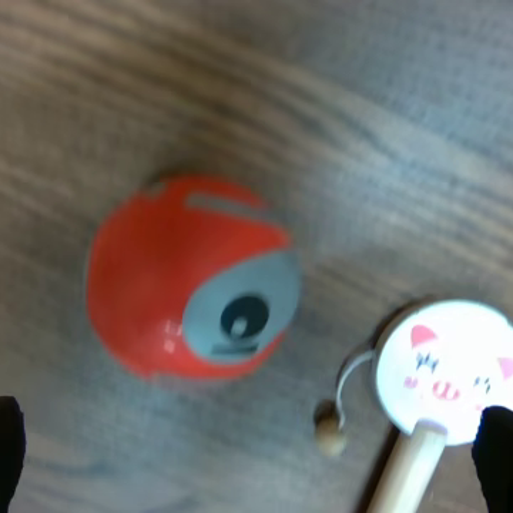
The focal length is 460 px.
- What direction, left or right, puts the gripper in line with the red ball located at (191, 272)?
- Left
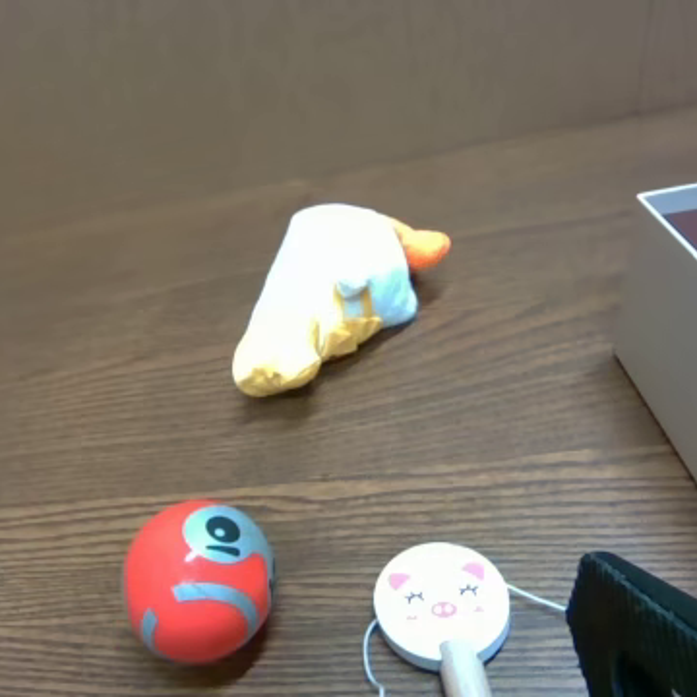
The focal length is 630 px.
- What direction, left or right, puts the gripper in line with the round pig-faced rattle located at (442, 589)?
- Right
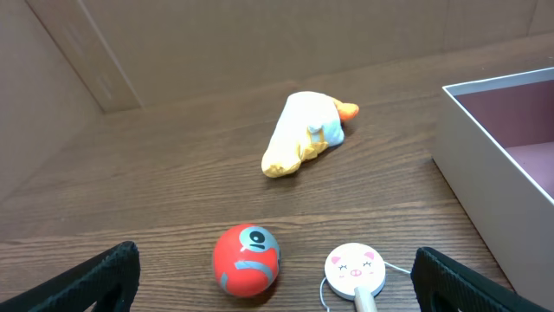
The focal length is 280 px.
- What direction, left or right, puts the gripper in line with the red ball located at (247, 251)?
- Left
